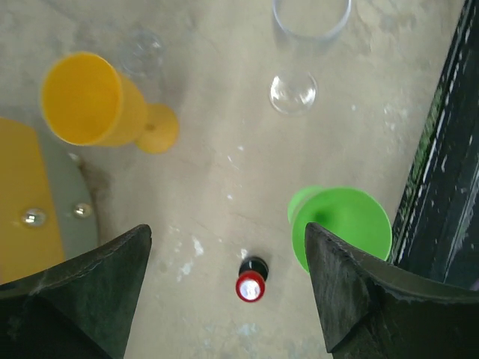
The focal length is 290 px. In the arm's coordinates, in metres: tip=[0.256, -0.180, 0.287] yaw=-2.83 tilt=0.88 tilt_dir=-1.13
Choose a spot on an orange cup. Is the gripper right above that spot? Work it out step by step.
Orange cup: at (93, 106)
Going straight down, the gripper lands at: (265, 206)
Error right in the image ≈ -0.180 m
Error up in the image ≈ 0.115 m
Image right, in the arm's axes = (cos(yaw), sin(yaw)) = (cos(-2.83), sin(-2.83)) = (-0.952, -0.307)
Image up, in the arm's axes = (-sin(yaw), cos(yaw)) = (0.307, -0.952)
Move = error right × image right + error up × image up = -0.180 × (-0.952, -0.307) + 0.115 × (0.307, -0.952) = (0.207, -0.054) m
Goal = tip + move = (0.256, -0.180) + (0.207, -0.054) = (0.463, -0.234) m
Distance to move = √(0.207² + (-0.054)²) = 0.214 m
Lined up (within 0.02 m)? 0.214 ≥ 0.02, so no
